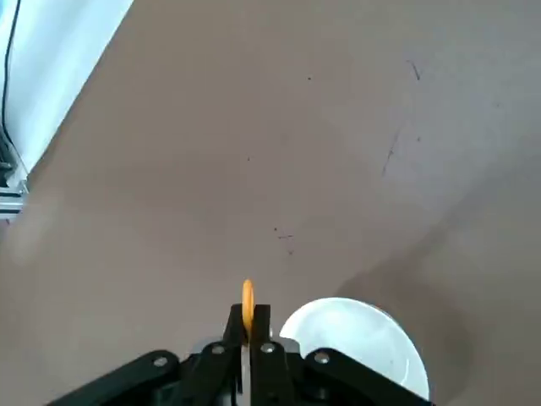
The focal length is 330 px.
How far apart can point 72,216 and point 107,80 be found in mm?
210

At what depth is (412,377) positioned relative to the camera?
239mm

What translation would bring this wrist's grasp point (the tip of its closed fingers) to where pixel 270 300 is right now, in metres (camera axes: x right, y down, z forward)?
(0.007, 0.044, 0.181)

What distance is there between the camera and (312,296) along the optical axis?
0.32m

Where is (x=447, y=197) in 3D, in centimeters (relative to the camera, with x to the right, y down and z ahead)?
(14.5, -0.6, 26.8)

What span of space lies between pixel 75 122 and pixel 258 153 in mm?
339

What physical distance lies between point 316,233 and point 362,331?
97mm

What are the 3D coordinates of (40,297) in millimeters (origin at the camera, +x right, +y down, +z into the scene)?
(-372, 149, 522)

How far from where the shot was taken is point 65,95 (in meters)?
0.53

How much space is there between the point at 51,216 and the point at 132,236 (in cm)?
19.1

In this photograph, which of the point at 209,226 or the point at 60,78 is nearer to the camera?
the point at 209,226

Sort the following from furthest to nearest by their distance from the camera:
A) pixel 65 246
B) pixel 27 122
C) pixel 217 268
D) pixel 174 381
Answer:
pixel 27 122 → pixel 65 246 → pixel 217 268 → pixel 174 381

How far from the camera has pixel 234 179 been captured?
1.195ft

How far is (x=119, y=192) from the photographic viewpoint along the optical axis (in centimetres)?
45.0

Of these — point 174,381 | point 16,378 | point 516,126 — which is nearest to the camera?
point 174,381

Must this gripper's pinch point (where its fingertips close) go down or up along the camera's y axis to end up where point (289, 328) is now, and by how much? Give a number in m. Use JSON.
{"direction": "down", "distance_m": 0.050}

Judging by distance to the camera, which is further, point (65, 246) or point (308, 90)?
point (65, 246)

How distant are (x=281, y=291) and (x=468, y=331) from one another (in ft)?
0.54

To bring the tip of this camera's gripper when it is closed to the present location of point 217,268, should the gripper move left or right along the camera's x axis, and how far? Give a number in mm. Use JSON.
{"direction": "left", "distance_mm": 52}

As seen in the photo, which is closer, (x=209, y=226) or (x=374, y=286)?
(x=374, y=286)

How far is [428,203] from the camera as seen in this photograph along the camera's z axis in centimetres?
27.4

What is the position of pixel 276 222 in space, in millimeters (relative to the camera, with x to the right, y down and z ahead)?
(5, 18, 338)

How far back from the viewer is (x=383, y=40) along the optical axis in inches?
11.74

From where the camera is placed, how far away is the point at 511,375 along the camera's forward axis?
242 millimetres

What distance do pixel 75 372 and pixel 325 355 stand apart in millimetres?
515

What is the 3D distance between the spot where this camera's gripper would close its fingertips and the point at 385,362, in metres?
0.17

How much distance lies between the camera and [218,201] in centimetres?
37.3
